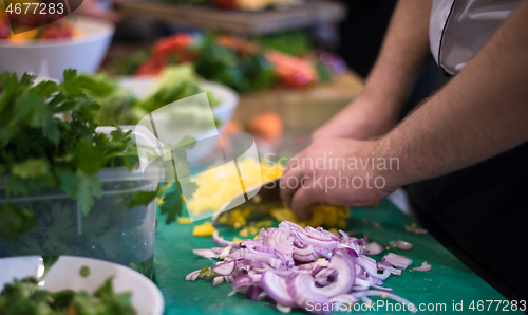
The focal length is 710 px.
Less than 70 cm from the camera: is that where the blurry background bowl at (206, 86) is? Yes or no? No.
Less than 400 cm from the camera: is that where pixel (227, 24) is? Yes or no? Yes.
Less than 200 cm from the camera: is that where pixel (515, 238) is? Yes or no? Yes.
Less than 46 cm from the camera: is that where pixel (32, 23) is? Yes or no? No.
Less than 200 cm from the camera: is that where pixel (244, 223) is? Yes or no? Yes.
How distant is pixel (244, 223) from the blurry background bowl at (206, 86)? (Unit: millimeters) Around 472 mm, point to point.
